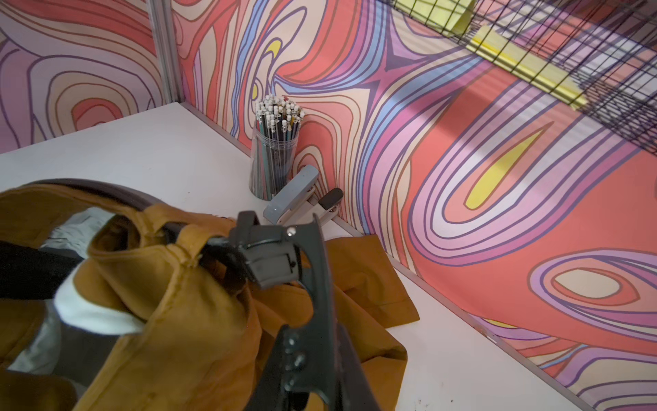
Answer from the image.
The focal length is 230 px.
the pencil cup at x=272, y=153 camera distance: 0.43 metres.
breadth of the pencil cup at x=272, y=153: 0.08 metres.
